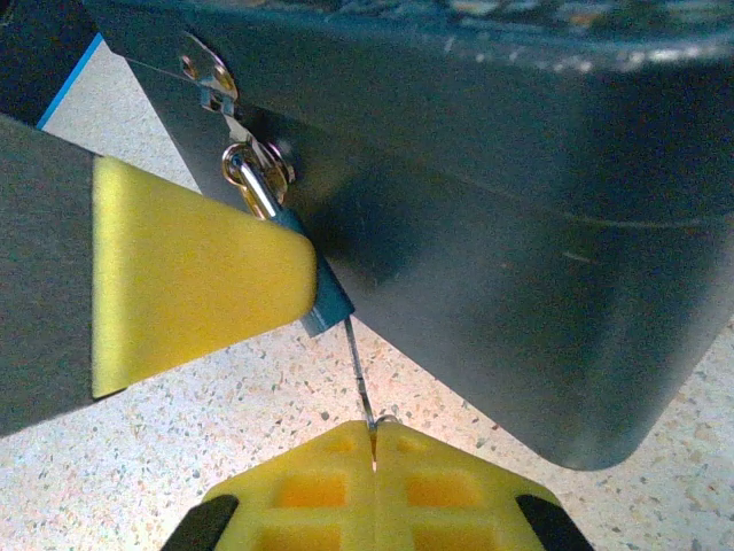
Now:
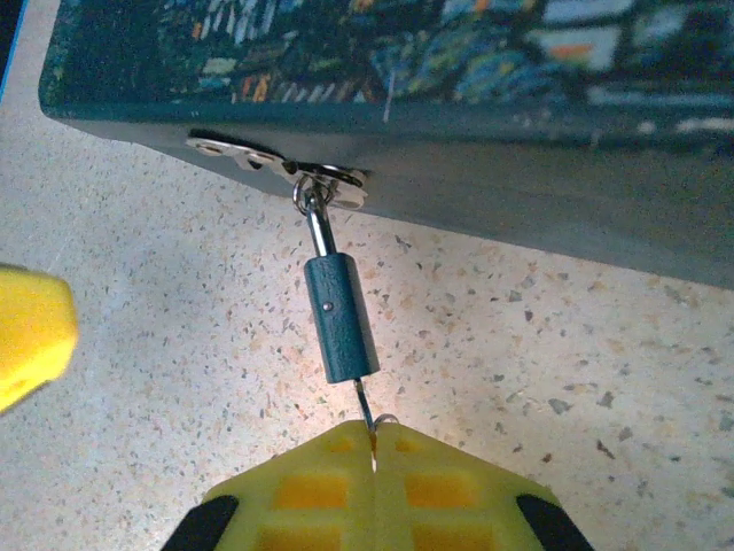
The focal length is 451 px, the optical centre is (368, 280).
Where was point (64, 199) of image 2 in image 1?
hidden
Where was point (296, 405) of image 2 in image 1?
[306, 382]
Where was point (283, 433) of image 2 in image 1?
[290, 403]
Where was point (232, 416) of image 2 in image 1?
[245, 388]
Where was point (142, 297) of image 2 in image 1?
hidden
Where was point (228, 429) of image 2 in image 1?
[240, 399]
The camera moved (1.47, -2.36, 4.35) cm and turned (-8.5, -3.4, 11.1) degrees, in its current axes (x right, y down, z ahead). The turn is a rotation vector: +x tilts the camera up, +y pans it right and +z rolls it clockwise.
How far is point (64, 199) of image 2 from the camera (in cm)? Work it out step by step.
In image 1: hidden, so can't triangulate
Depth ≈ 31.3 cm
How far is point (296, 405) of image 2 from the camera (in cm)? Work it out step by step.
In image 1: (306, 382)
Lens distortion: small
Corrected for the turn = (306, 382) rotated by (8.5, 3.4, -11.1) degrees = (348, 321)
Disparity in y = 321 - 405 = -84 px
Pixels from centre = 321 - 280 = 41 px
Depth = (focal length · move down - pixels from centre · move ahead) / disparity = (451 · (-2.36) - 41 · 4.35) / (-84) = (-1064.36 - 178.35) / (-84) = -1242.71 / (-84) = 14.8 cm
